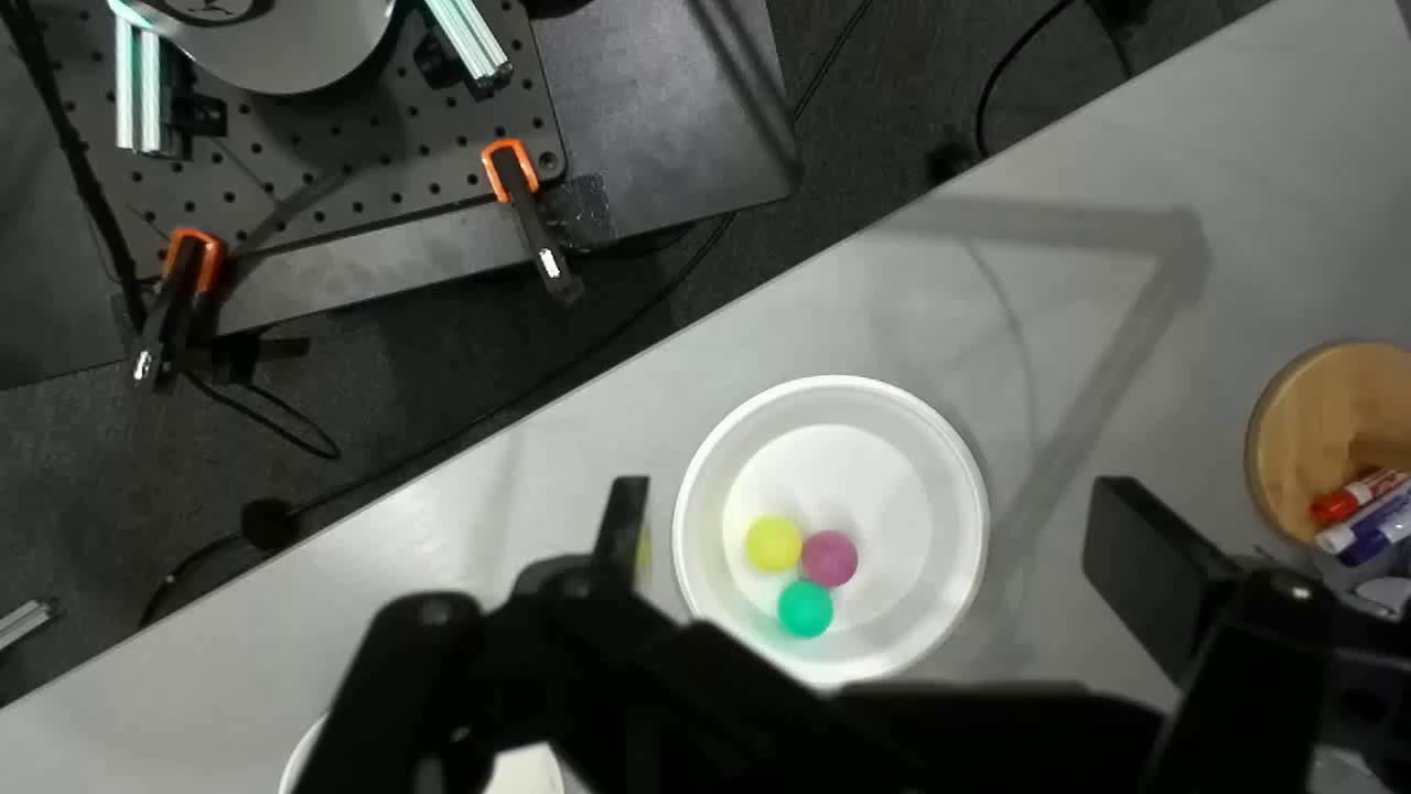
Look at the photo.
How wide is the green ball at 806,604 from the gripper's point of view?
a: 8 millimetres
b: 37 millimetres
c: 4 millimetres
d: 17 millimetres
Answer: b
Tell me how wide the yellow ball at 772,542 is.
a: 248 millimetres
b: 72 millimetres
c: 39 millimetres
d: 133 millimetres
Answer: c
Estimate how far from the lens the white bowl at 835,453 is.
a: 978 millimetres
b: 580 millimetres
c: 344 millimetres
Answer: b
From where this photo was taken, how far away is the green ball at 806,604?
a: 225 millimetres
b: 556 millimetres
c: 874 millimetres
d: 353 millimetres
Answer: b
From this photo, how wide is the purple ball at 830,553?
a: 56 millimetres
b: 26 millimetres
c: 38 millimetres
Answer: c
